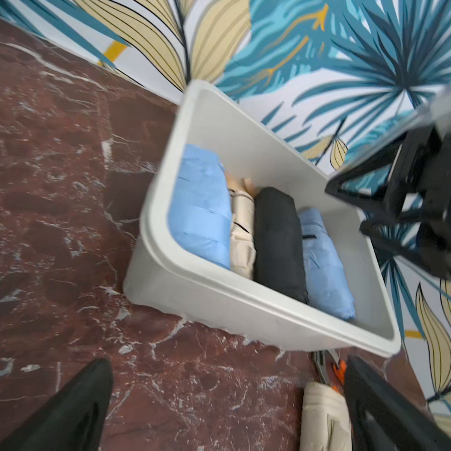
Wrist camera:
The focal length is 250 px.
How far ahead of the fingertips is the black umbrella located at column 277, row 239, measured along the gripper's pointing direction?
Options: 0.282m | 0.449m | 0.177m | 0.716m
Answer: 0.177m
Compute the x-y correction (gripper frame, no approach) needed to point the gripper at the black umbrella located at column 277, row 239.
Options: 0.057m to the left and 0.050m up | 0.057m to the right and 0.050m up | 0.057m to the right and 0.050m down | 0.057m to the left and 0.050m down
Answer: 0.057m to the right and 0.050m down
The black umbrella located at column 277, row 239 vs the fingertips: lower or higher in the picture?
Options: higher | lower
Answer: higher
